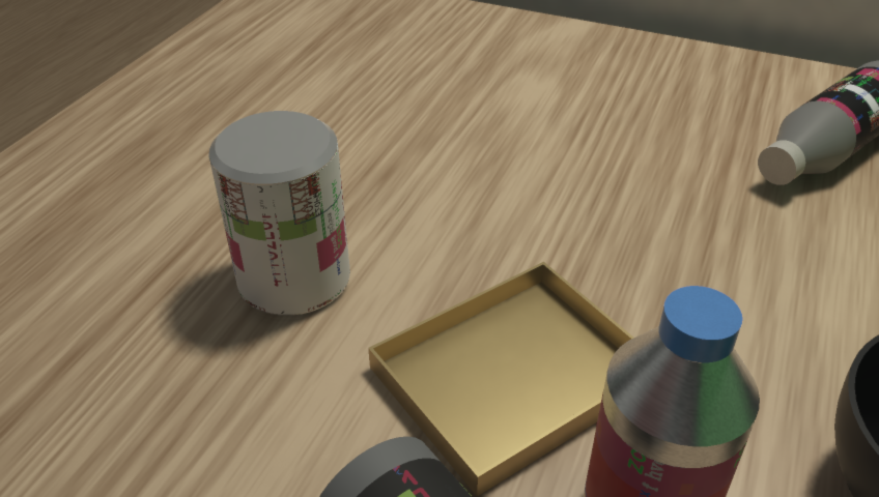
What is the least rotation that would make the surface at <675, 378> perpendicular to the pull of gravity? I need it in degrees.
57

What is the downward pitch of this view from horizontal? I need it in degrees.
41

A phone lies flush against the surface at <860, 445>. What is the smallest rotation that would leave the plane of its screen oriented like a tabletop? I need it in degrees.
89

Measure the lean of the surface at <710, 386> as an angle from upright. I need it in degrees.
33

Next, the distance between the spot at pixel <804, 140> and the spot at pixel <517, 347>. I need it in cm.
28

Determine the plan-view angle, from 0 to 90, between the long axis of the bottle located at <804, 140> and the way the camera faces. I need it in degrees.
48

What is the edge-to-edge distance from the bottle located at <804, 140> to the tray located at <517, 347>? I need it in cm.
20

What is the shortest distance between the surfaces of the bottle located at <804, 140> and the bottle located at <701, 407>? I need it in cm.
27

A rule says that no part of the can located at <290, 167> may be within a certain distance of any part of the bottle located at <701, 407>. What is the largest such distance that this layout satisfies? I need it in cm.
20

